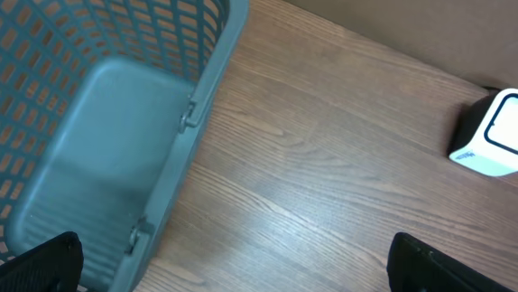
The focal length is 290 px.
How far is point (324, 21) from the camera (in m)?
0.59
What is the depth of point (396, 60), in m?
0.57
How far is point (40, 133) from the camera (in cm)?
46.3
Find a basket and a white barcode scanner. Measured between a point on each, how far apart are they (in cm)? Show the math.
Basket: at (83, 63), depth ≈ 50.0 cm
White barcode scanner: at (485, 143), depth ≈ 46.5 cm
Difference in the image plane ≈ 67.5 cm
Depth difference = 50.0 − 46.5 = 3.5 cm
Straight-line distance = √(difference in the image plane² + depth difference²) = √(67.5² + 3.5²) = 67.6 cm
